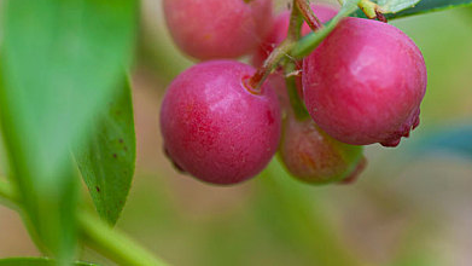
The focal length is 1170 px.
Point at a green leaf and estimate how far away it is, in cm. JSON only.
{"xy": [60, 51], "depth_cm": 9.8}
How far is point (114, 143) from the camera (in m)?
0.115
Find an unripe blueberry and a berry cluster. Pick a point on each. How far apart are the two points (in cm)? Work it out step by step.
Unripe blueberry: at (365, 82), depth ≈ 10.6 cm
Berry cluster: at (264, 111), depth ≈ 11.8 cm
Difference in the image plane ≈ 0.9 cm
Depth difference = 11.8 - 10.6 = 1.2 cm
Total distance = sqrt(difference in the image plane^2 + depth difference^2) = sqrt(0.9^2 + 1.2^2) = 1.5 cm
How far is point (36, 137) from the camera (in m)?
0.089
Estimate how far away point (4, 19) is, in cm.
9.7
